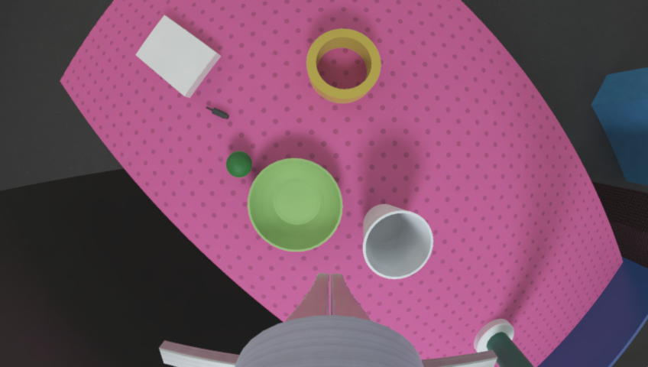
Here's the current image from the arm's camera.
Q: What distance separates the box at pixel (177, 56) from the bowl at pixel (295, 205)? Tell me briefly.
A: My estimate is 30.5cm.
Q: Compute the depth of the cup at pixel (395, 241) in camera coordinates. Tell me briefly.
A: About 44.4cm.
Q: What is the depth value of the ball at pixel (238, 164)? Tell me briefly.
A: I'd estimate 40.7cm.
